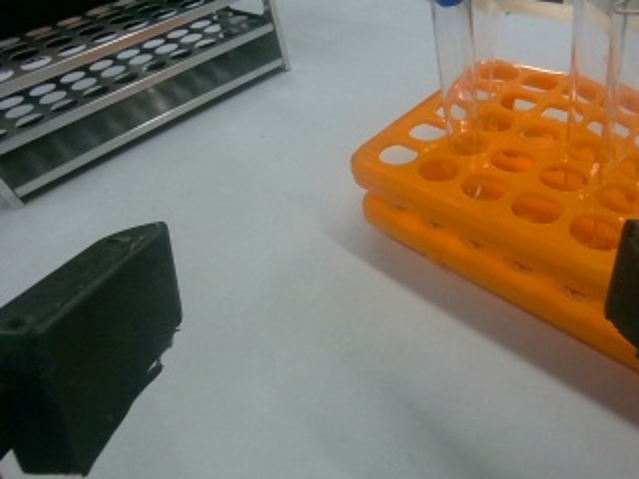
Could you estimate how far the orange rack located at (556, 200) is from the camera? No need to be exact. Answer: 16 centimetres
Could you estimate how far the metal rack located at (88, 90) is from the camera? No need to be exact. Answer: 33 centimetres
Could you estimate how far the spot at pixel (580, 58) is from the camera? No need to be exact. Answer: 14 centimetres
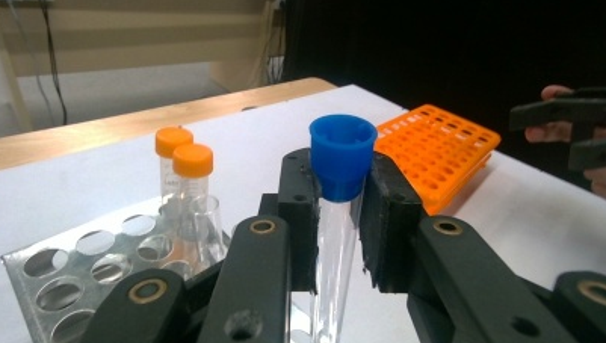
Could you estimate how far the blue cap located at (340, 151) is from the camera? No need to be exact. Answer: 9 centimetres
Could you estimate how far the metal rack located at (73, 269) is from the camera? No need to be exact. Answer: 16 centimetres
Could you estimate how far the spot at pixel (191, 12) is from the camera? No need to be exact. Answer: 151 centimetres
